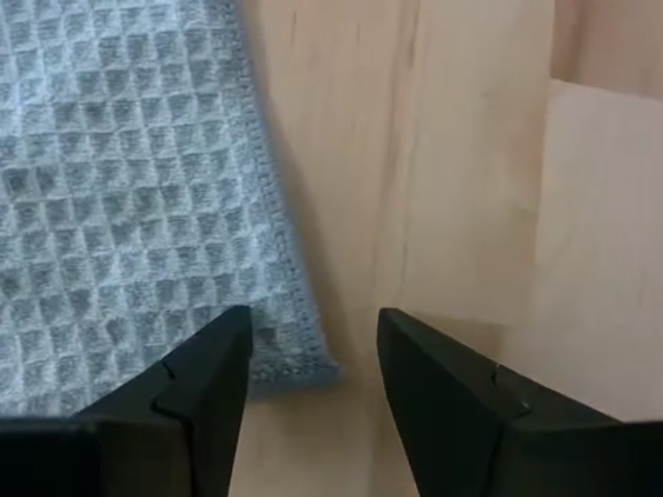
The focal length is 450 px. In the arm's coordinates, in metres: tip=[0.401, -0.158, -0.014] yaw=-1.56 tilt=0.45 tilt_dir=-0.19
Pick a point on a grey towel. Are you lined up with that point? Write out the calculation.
Grey towel: pixel (42, 207)
Spot straight below the gripper: (320, 331)
Error right in the picture: about -0.066 m
Error up in the picture: about 0.030 m
Picture right, in the arm's axes = (cos(yaw), sin(yaw)) = (cos(-1.56), sin(-1.56)) = (0.011, -1.000)
Picture up, in the arm's axes = (-sin(yaw), cos(yaw)) = (1.000, 0.011)
Move = error right * picture right + error up * picture up = -0.066 * (0.011, -1.000) + 0.030 * (1.000, 0.011) = (0.029, 0.066) m
Goal = tip + move = (0.401, -0.158) + (0.029, 0.066) = (0.430, -0.092) m
Distance to move = sqrt(0.029^2 + 0.066^2) = 0.072 m
Lined up (within 0.02 m)? 0.072 >= 0.02, so no
